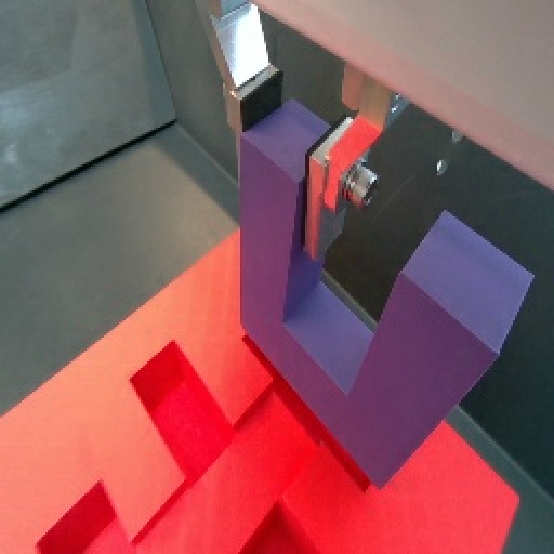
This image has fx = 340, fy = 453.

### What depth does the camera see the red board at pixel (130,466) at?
186 millimeters

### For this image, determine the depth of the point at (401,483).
190 millimeters

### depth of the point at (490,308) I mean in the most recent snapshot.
96 millimeters

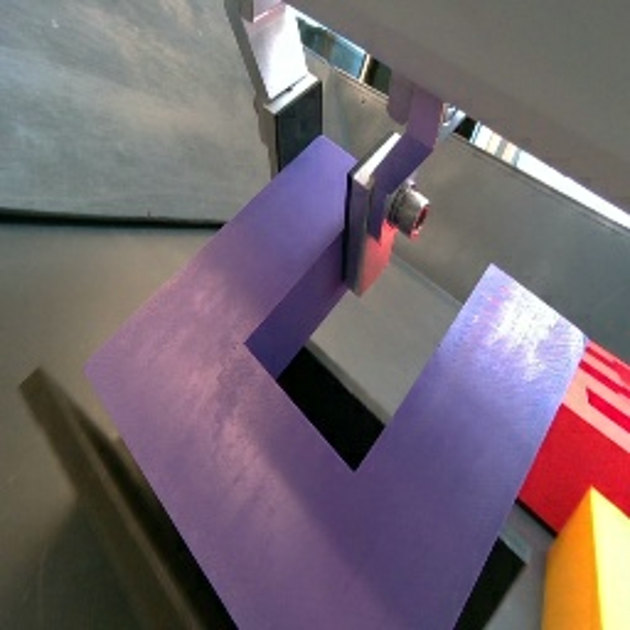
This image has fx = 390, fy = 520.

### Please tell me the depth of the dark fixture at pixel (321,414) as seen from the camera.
144 millimeters

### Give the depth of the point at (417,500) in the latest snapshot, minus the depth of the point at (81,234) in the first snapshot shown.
-257 millimeters

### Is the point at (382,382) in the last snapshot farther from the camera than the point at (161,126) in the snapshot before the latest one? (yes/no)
no

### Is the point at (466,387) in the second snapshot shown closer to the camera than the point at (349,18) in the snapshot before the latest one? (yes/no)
no

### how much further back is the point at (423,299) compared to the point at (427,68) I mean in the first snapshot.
36 millimeters

